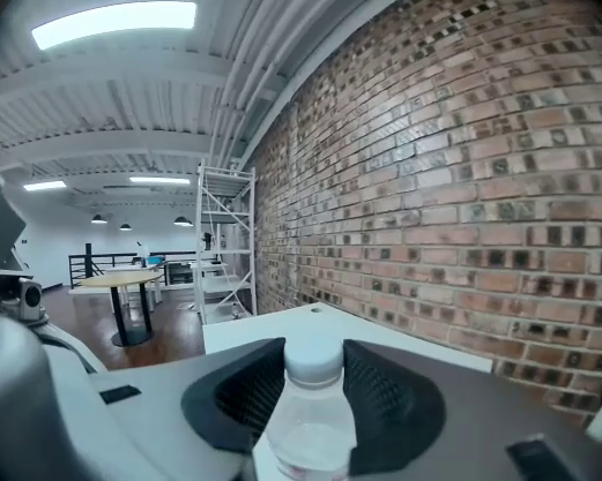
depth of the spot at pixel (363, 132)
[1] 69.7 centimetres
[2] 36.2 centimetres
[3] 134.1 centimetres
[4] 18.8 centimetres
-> [1] 69.7 centimetres
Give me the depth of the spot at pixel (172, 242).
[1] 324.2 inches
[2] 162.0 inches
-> [2] 162.0 inches
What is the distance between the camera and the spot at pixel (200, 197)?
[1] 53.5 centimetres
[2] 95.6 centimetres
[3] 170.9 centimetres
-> [3] 170.9 centimetres
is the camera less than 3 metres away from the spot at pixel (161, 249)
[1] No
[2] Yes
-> [1] No
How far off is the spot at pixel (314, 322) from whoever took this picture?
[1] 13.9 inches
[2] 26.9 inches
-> [2] 26.9 inches
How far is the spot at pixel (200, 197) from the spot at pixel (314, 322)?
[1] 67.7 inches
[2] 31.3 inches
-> [1] 67.7 inches
